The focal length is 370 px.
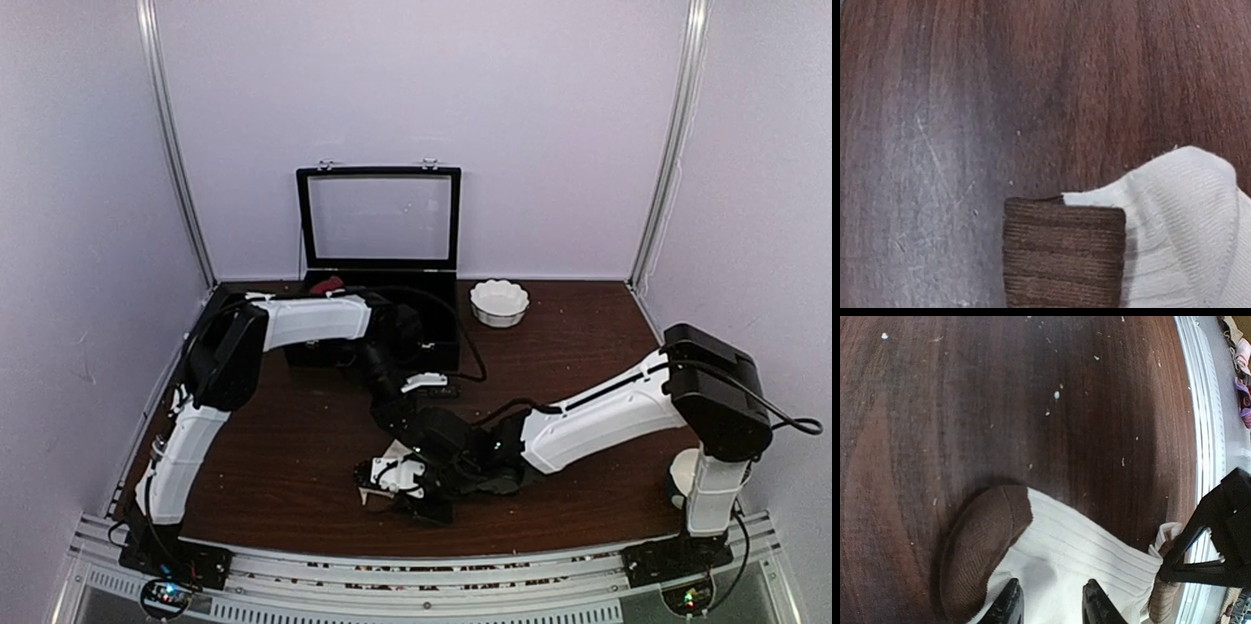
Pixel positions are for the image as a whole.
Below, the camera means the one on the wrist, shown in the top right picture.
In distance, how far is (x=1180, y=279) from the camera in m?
0.10

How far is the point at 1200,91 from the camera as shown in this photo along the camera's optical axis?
121mm

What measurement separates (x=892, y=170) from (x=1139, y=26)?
0.329 feet

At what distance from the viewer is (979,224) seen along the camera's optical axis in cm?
10.8

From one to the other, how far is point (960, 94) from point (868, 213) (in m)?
0.05

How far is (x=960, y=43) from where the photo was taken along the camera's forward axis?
12.7cm

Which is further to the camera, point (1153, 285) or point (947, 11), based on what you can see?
point (947, 11)

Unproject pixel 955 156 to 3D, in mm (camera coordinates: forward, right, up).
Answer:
(115, -28, -1)

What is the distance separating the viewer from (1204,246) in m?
0.10

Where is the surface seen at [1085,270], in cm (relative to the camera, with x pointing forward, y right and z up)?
(9.2, 1.0, -3.0)

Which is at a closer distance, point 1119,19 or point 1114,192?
point 1114,192

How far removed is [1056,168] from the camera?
11.3cm

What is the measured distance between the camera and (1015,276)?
98 mm

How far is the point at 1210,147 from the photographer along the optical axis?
0.12 metres

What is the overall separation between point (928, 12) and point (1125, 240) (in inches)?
4.29

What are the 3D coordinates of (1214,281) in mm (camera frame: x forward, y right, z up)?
(95, 49, -37)

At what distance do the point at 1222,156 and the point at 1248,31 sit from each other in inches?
2.28

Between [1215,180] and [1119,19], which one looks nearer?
[1215,180]

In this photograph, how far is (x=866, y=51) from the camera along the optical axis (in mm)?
127

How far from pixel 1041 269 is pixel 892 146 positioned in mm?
63

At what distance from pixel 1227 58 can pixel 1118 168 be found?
63mm
